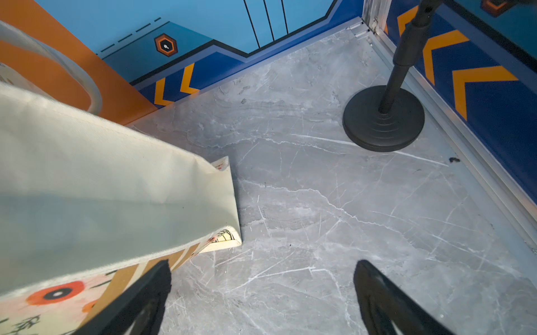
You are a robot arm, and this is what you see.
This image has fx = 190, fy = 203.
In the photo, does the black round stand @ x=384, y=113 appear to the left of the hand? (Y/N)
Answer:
N.
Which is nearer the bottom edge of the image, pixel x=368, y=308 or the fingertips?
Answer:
Pixel x=368, y=308.
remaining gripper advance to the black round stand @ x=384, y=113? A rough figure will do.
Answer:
Approximately 23 cm.
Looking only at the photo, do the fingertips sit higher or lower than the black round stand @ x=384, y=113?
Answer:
Lower.
